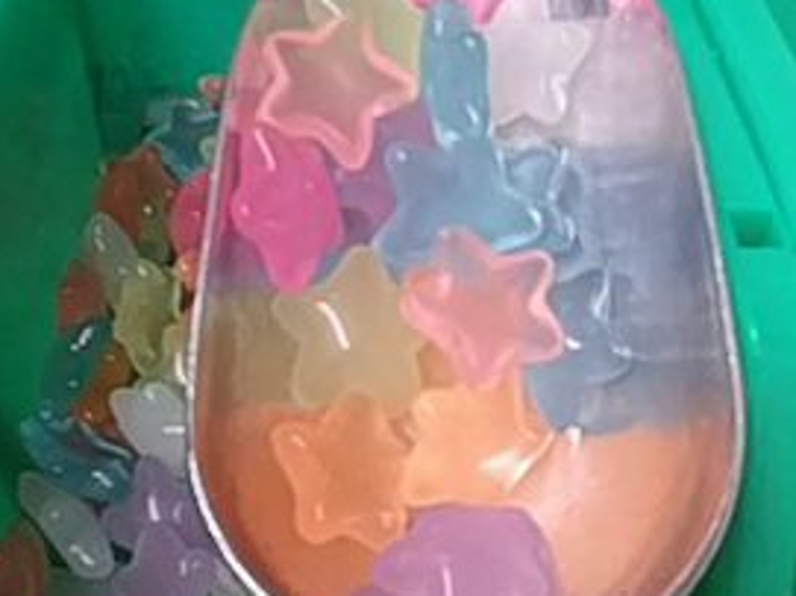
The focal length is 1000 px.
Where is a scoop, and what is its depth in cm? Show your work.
Position in the image: (465, 462)
Opposite edges: (196, 406), (742, 418)
Apparent size = sqrt((742 - 196)^2 + (418 - 406)^2) = 546 px
Actual size: about 5.7 cm
Distance = focal length * actual size / apparent size = 1000 * 5.7 / 546 = 10.4 cm
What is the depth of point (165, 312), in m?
0.18
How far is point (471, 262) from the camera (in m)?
0.11
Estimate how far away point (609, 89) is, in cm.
12.4
